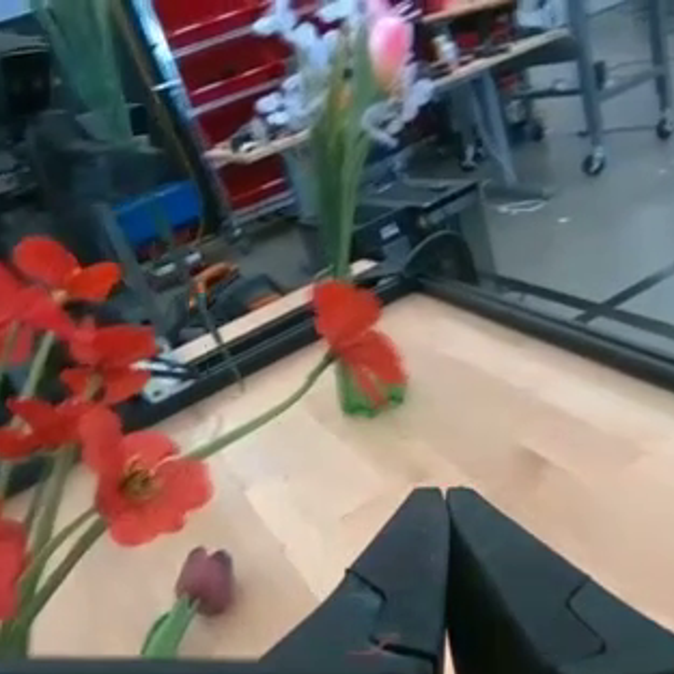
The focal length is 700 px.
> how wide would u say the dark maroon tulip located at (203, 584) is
The real-world width of the dark maroon tulip located at (203, 584) is close to 36 mm.
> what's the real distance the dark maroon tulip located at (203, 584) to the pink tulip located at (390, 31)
The real-world distance between the dark maroon tulip located at (203, 584) and the pink tulip located at (390, 31) is approximately 397 mm.
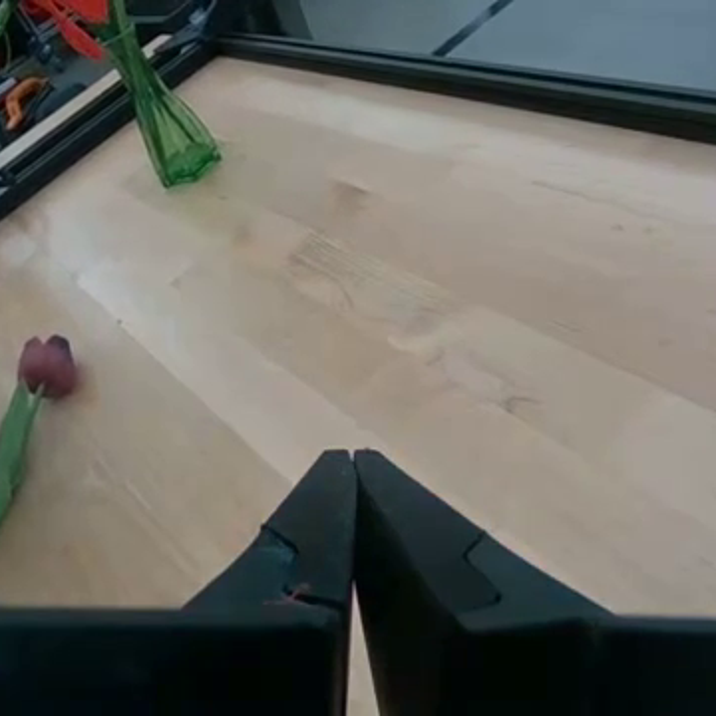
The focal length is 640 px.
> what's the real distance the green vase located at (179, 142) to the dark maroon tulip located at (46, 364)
The real-world distance between the green vase located at (179, 142) and the dark maroon tulip located at (46, 364) is approximately 240 mm.
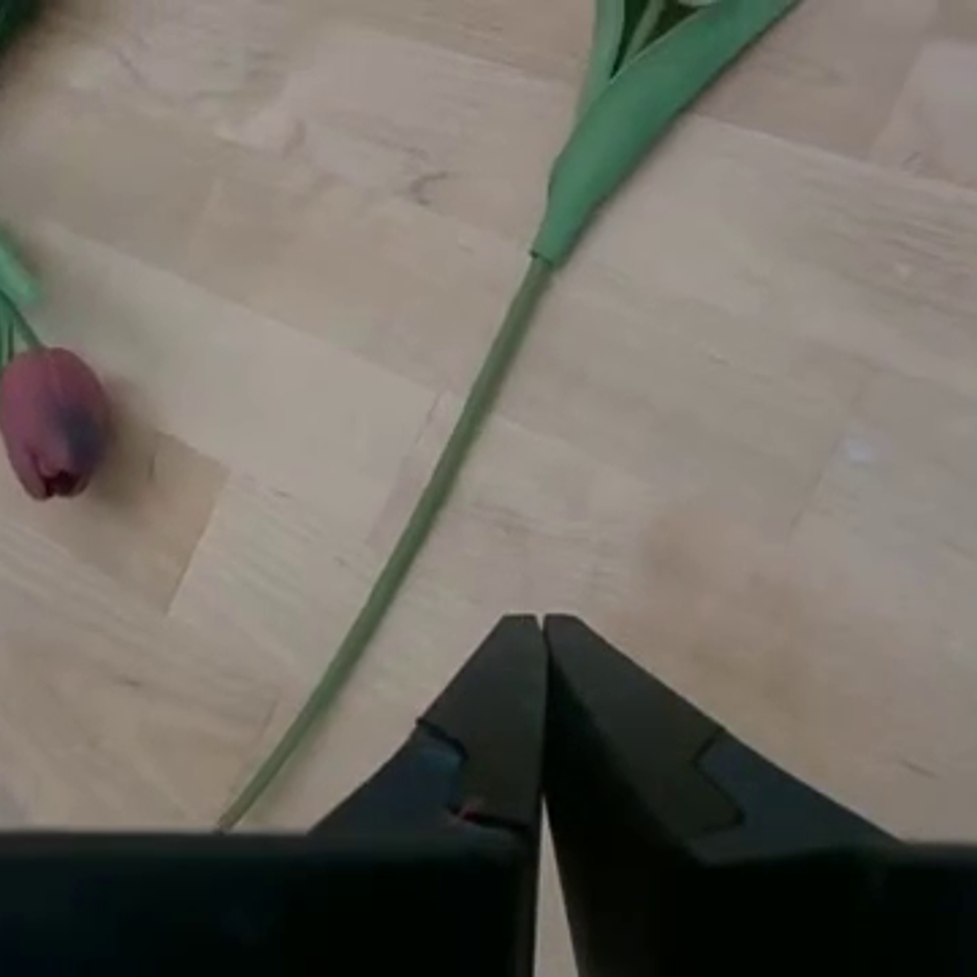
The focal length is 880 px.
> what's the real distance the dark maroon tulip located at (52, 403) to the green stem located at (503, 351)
The real-world distance between the dark maroon tulip located at (52, 403) and the green stem located at (503, 351) is approximately 133 mm.
